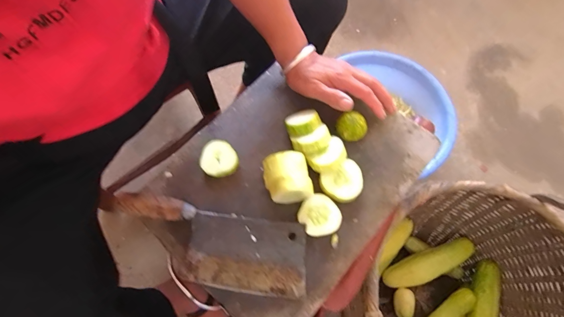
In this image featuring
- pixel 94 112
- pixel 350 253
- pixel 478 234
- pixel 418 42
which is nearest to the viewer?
pixel 94 112

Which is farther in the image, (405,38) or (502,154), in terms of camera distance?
(405,38)

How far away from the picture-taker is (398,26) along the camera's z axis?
1001 millimetres

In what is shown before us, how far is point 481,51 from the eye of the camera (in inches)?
37.69

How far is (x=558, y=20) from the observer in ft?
3.34

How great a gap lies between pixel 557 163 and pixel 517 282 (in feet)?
1.29

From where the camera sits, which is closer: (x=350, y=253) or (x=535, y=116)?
(x=350, y=253)

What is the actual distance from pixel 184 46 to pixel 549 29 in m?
1.18

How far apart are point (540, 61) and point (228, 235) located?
42.75 inches

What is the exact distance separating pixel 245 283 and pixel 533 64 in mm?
1070

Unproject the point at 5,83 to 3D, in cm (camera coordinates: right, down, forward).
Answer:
(-20.4, -5.5, 23.0)

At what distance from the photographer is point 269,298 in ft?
1.25

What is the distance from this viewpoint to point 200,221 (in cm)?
40.0

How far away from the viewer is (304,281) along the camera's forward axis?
382 millimetres

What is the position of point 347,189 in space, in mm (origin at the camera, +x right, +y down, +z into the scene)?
(84, 40, 400)

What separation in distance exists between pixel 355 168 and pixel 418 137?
0.362 ft

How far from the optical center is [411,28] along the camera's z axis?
0.99m

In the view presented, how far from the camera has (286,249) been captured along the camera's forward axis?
39.0 cm

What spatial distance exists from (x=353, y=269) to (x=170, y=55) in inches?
15.60

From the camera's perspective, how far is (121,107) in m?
0.41

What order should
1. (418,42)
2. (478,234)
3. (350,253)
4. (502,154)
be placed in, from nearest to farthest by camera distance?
(350,253) < (478,234) < (502,154) < (418,42)

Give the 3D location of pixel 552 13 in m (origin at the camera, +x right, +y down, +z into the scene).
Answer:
(0.895, -0.479, 1.030)
